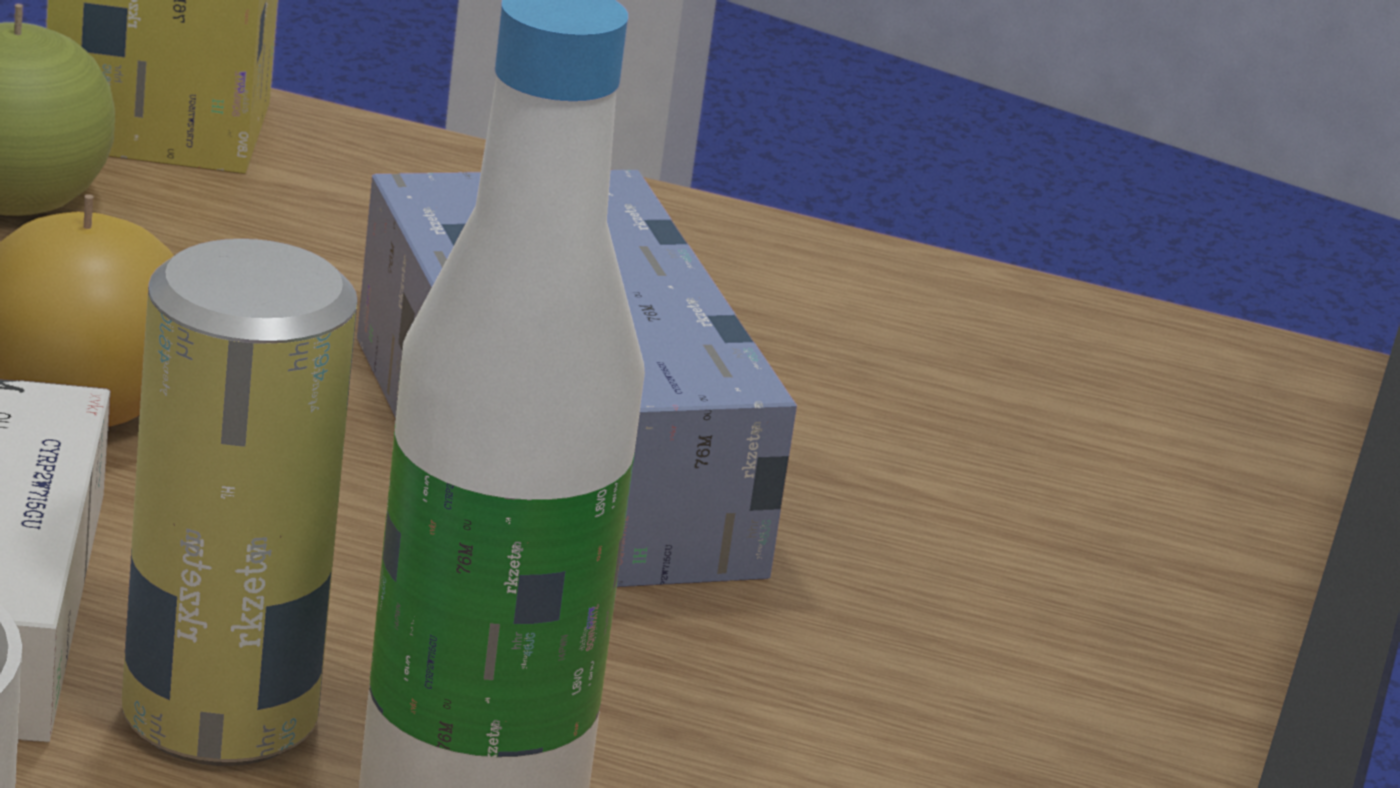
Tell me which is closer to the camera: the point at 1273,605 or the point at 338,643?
the point at 338,643

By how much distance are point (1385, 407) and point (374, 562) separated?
0.299 meters

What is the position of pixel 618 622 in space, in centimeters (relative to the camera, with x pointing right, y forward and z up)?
(-2.4, 109.4, -6.6)

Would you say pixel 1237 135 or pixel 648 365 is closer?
pixel 648 365

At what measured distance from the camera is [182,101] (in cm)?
131.9

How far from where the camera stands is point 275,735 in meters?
1.000

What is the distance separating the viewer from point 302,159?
1349 mm

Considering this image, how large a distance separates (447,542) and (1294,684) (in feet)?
0.683

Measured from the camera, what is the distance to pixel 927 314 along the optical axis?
130.1 centimetres

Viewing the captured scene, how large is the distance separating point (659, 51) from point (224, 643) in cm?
187.2

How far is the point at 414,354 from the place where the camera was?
36.20 inches

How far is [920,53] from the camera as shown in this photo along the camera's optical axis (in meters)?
3.953

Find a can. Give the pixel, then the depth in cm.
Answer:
(236,499), 96.1 cm

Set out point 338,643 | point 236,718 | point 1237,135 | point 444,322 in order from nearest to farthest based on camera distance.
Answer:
point 444,322
point 236,718
point 338,643
point 1237,135

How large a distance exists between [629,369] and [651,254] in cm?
25.7

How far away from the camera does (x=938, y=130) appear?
380.5cm

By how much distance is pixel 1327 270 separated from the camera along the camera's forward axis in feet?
11.882

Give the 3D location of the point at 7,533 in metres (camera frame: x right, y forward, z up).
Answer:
(-0.188, 1.023, -0.038)
